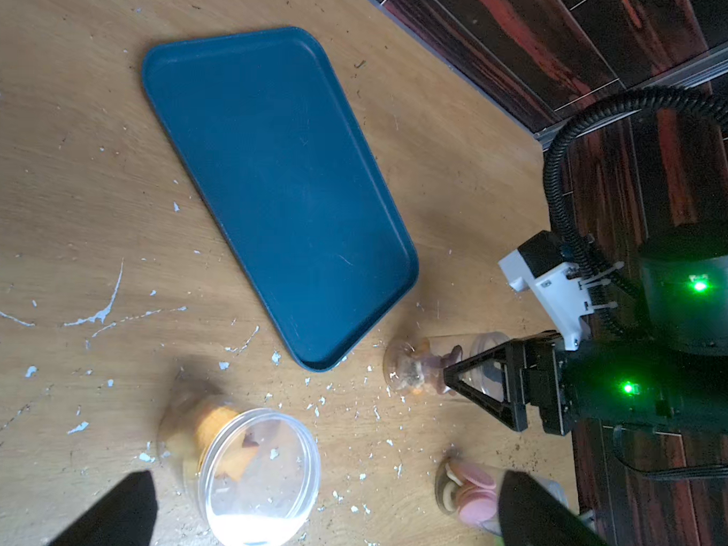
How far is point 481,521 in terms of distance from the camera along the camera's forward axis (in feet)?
1.378

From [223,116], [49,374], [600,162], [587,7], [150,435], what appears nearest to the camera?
[49,374]

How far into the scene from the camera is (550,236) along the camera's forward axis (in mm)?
313

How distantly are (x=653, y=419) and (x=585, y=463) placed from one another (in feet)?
1.924

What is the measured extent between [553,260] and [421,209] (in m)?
0.242

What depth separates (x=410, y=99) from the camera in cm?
55.6

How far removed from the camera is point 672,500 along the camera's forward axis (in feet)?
2.103

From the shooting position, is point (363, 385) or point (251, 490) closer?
point (251, 490)

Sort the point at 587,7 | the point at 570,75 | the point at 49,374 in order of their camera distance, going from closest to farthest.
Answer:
the point at 49,374, the point at 587,7, the point at 570,75

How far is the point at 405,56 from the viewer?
56.9cm

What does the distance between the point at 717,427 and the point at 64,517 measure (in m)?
0.401

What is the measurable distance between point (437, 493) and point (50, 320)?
0.438 metres

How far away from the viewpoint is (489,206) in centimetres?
66.9

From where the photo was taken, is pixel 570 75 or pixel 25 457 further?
pixel 570 75

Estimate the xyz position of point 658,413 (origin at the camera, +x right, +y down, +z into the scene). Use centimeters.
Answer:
(18.4, 8.4, 25.0)

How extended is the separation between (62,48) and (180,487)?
32.3 centimetres

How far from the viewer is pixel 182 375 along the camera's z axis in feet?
0.878

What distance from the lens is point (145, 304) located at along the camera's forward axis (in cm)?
25.8

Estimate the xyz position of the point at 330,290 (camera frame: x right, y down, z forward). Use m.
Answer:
(-0.038, 0.018, 0.384)

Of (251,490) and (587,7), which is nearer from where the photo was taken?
(251,490)

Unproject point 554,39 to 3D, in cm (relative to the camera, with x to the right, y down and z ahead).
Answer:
(30.9, -36.2, 65.6)

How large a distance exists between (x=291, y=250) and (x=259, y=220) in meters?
0.042

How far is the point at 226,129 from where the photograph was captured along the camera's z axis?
33.2 centimetres
